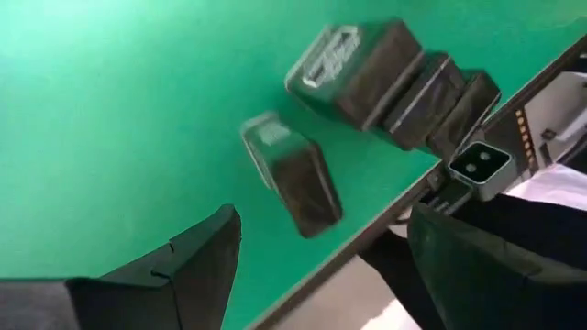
1. teleop check: sideways distance from claw to the others @ <394, 82> (millimetres)? Roughly is fine.
Right: 43 millimeters.
2. How far does the arm still need to advance before the fingertips are even with the others @ <394, 82> (millimetres)? Roughly is fine.
70 millimeters.
